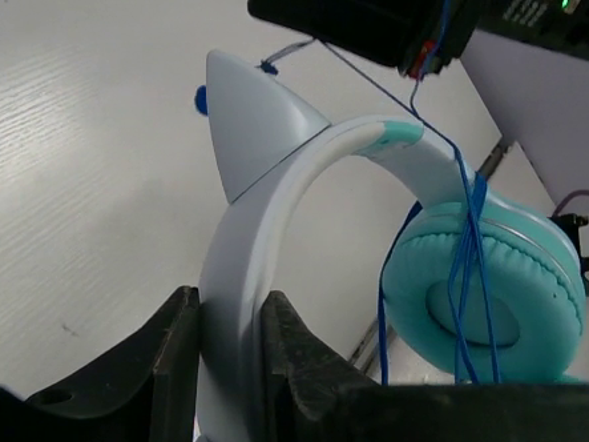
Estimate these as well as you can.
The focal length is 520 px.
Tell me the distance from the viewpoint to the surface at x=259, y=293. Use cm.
about 13.6 cm

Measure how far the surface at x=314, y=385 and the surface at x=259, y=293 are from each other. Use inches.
about 2.3 in

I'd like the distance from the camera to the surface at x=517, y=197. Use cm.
about 78.2 cm

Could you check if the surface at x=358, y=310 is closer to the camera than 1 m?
yes

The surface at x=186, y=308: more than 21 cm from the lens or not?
no

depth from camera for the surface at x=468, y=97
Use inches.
about 30.4 in

